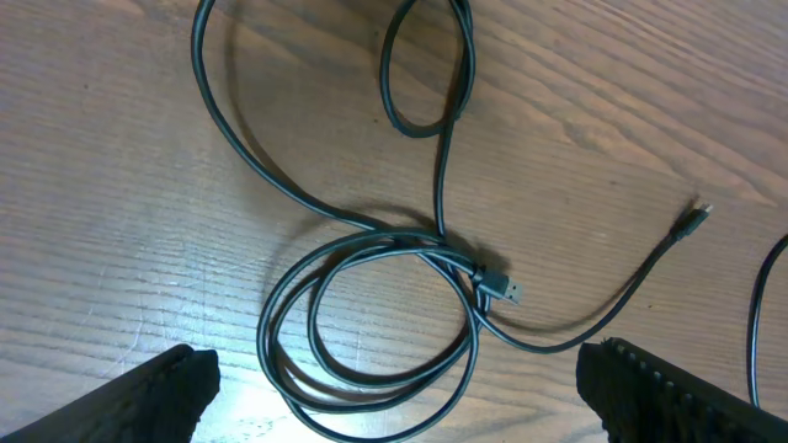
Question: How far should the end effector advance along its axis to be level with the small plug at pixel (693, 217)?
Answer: About 0.190 m.

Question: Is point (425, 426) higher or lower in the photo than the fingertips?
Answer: Lower.

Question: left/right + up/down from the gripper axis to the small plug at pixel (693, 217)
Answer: 0.216 m to the right; 0.051 m down.

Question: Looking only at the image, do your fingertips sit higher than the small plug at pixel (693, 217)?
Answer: No.

